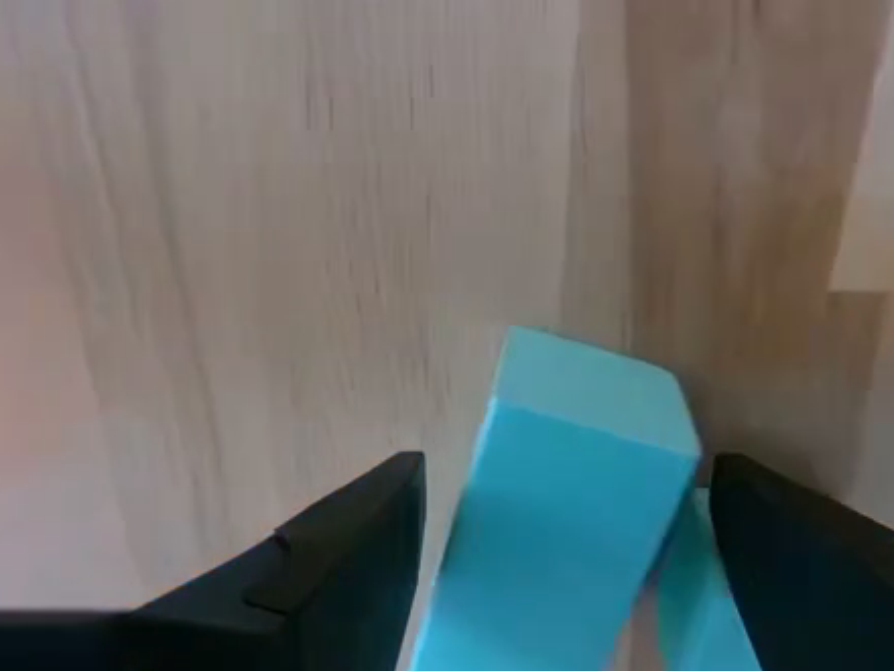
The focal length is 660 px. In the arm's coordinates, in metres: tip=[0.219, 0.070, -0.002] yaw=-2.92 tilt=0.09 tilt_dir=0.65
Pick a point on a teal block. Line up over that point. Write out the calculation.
Teal block: pixel (567, 533)
Going straight down, the gripper lands at: (581, 486)
Offset right in the image: about -0.002 m
Offset up in the image: about 0.003 m
Image right, in the arm's axes = (cos(yaw), sin(yaw)) = (cos(-2.92), sin(-2.92)) = (-0.976, -0.220)
Image up, in the arm's axes = (-sin(yaw), cos(yaw)) = (0.220, -0.976)
Move = offset right * image right + offset up * image up = -0.002 * (-0.976, -0.220) + 0.003 * (0.220, -0.976) = (0.003, -0.002) m
Target = tip + move = (0.219, 0.070) + (0.003, -0.002) = (0.222, 0.068) m
Length of the move = sqrt(0.003^2 + (-0.002)^2) = 0.004 m
Lined up before moving (within 0.02 m)? 0.004 < 0.02, so yes
